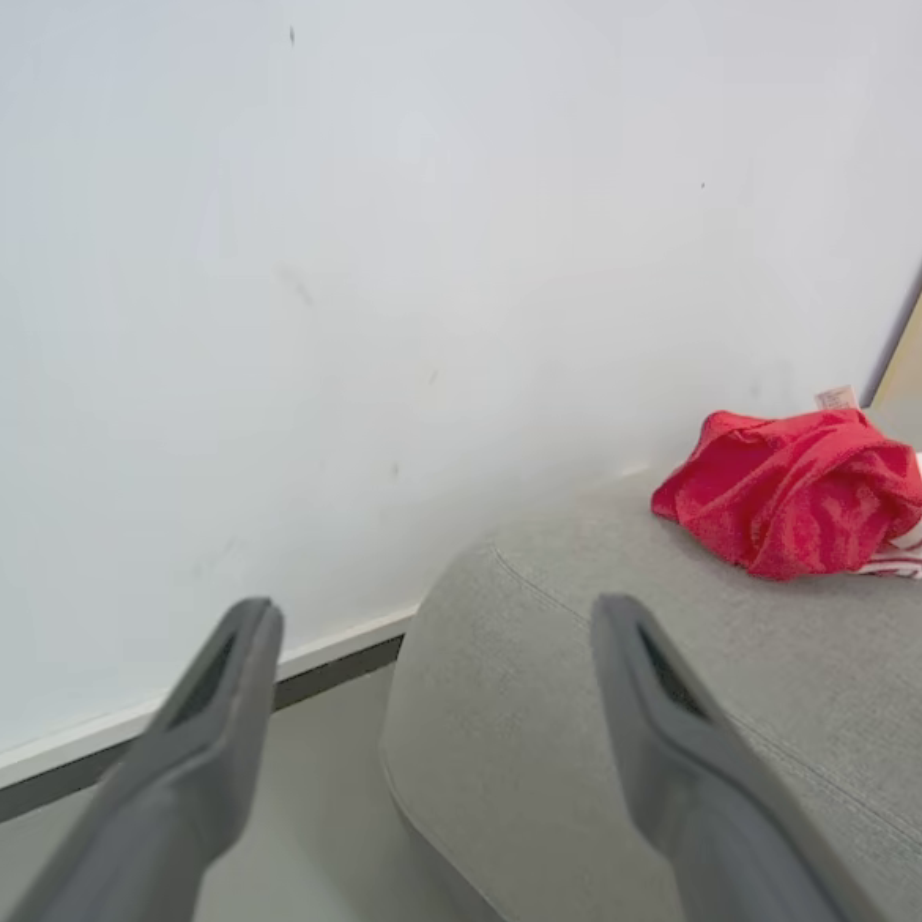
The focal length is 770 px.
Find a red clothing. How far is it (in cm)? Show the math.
Location: (795, 489)
Endpoints: (702, 426), (881, 544)
Apparent size = √((881 − 702)² + (544 − 426)²) = 214 px
Real size ≈ 12.5 cm
Depth = focal length × real size / apparent size = 770 × 12.5 / 214 = 45.0 cm
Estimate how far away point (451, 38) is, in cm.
57.3
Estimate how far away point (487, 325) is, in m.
0.75
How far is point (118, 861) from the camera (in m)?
0.07
